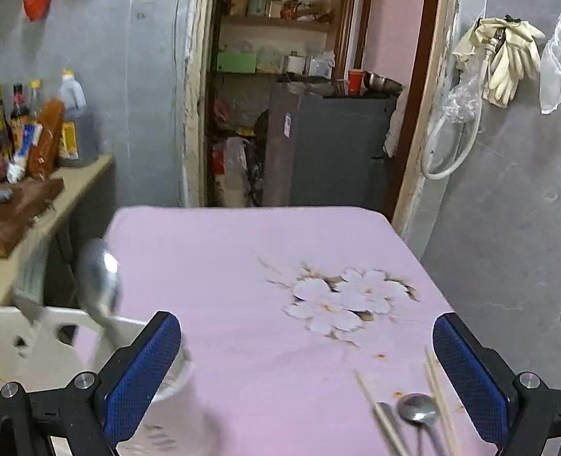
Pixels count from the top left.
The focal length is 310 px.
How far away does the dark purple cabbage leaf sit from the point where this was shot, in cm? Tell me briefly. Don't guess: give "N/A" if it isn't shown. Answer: N/A
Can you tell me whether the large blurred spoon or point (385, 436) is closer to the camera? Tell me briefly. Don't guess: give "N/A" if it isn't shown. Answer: That's the large blurred spoon.
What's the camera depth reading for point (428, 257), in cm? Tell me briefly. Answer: That's 107.8 centimetres.
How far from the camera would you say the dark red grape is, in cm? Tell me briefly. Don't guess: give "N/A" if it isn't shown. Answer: N/A
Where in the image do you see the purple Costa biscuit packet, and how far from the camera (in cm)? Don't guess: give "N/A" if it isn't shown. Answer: N/A
